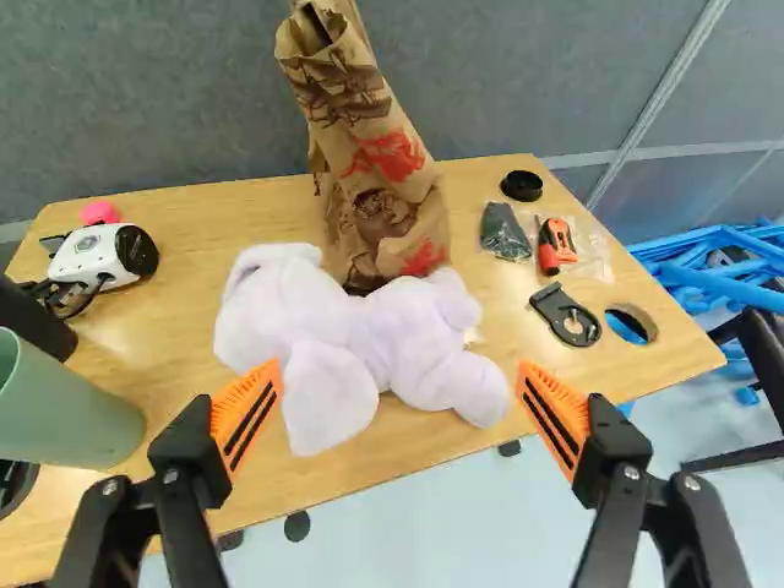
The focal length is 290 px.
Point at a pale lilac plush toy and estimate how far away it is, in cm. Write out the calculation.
Location: (347, 348)
Edge pixels: (222, 360), (478, 319)
Apparent size = sqrt((478 - 222)**2 + (360 - 319)**2) = 259 px
Actual size ~ 24.8 cm
Depth = focal length * actual size / apparent size = 290 * 24.8 / 259 = 27.8 cm
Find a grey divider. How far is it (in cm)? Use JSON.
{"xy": [728, 85], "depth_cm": 81.1}
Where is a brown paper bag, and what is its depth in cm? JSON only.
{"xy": [371, 232], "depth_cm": 34.2}
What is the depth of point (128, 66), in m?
0.452
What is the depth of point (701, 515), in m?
0.089
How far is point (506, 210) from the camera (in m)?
0.590
